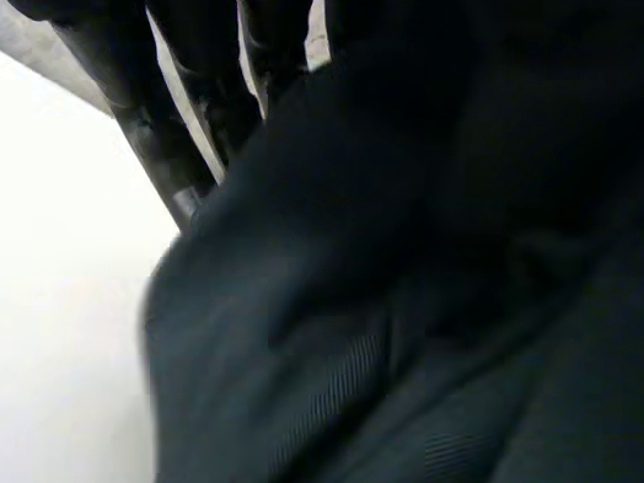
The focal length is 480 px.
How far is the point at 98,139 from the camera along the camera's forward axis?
1.363 ft

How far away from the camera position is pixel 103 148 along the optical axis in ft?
1.35

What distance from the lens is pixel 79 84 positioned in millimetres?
469

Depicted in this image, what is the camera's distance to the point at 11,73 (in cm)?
43.9
